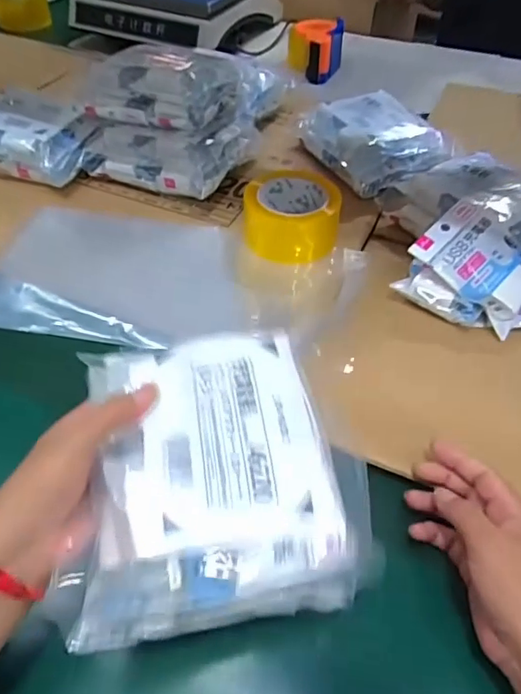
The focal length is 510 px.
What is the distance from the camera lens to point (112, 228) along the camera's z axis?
24.87 inches

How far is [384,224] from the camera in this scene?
64.8 centimetres

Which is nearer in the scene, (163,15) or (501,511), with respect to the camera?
(501,511)

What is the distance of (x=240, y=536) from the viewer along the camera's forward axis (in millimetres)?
285

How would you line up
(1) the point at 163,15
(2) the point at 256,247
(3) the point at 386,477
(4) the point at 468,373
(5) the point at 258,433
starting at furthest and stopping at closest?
1. (1) the point at 163,15
2. (2) the point at 256,247
3. (4) the point at 468,373
4. (3) the point at 386,477
5. (5) the point at 258,433

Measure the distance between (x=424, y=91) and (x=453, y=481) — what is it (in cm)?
93.4

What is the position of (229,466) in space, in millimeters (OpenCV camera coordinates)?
(-18, 70, 300)

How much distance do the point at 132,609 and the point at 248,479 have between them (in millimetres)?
91

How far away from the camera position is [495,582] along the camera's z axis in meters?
0.310

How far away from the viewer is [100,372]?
1.161 feet

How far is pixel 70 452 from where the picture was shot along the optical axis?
11.82 inches

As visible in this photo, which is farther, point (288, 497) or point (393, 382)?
point (393, 382)

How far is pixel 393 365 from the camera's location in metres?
0.500

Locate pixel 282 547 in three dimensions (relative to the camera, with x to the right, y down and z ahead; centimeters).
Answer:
(1.2, 11.2, 28.6)

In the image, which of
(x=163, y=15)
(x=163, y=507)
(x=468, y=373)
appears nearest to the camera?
(x=163, y=507)

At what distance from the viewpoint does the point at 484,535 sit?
0.325 metres

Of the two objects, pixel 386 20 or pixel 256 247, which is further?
pixel 386 20

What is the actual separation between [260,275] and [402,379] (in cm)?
22.9

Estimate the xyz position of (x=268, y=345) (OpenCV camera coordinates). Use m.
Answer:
(0.006, -0.001, 0.358)

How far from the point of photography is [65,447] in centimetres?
29.9

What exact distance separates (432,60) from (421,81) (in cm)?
7.2

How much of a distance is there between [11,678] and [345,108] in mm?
726

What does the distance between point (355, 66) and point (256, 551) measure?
3.486 feet
